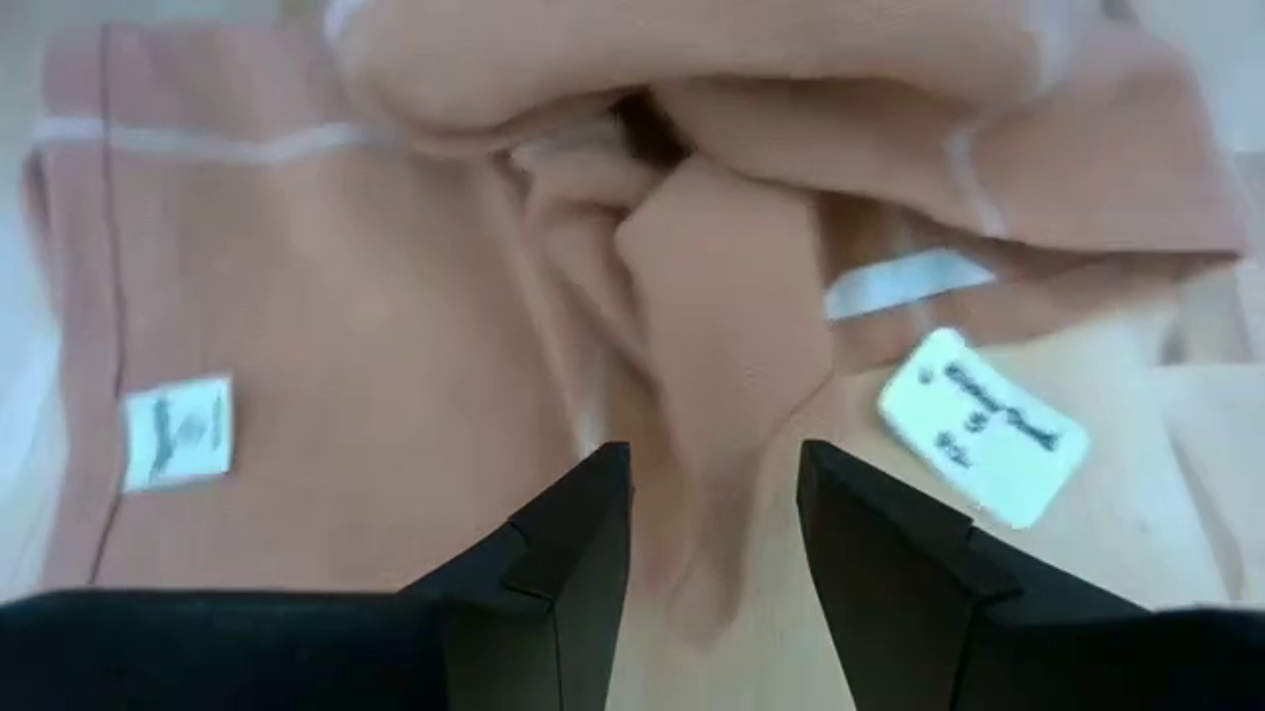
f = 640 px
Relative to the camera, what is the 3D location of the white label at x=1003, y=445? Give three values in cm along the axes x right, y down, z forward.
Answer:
(10.1, 2.3, 17.6)
